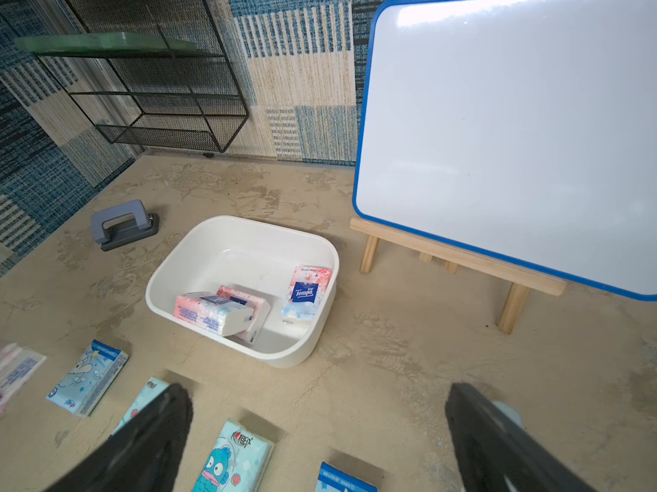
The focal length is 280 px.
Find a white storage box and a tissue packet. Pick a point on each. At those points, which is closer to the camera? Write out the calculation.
White storage box: at (244, 255), depth ≈ 46.5 cm
Tissue packet: at (77, 392), depth ≈ 33.5 cm
Compare the depths: 33.5 < 46.5
Closer to the camera: tissue packet
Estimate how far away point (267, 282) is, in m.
0.423
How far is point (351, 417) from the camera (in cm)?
29.7
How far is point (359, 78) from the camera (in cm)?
48.7
